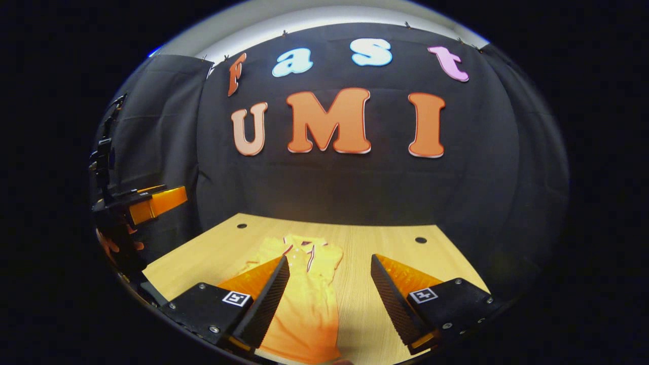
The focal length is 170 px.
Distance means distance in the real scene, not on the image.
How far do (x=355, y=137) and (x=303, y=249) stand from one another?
54.8cm

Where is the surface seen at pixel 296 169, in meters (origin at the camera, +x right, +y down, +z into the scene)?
(-0.136, -0.093, 0.765)

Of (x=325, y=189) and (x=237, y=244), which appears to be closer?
(x=237, y=244)

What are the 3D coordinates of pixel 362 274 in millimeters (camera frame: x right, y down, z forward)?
(112, 299, 416)

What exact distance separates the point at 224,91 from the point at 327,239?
1147mm

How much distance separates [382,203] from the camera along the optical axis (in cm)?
72.1

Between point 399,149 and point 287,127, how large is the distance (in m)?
0.518

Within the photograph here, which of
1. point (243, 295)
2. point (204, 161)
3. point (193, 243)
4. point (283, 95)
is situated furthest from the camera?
point (204, 161)

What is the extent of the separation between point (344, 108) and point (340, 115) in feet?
0.131

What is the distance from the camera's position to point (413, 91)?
20.41 inches

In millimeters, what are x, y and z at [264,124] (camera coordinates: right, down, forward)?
(-304, -355, 732)

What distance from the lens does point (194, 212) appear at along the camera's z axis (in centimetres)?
77.1

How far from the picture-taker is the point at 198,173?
31.86 inches

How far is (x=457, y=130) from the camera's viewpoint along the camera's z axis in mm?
518

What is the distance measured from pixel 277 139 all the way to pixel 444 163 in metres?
0.804

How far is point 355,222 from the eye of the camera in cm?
78.2

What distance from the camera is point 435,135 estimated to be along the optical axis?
21.99 inches

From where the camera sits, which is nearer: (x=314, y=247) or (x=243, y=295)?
(x=243, y=295)

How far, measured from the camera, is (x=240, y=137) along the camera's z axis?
0.785 metres

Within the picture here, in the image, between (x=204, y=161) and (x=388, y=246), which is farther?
(x=204, y=161)

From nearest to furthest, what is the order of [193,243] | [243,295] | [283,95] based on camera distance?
[243,295], [193,243], [283,95]

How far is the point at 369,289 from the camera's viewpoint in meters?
0.346

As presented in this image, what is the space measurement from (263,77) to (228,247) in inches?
37.90
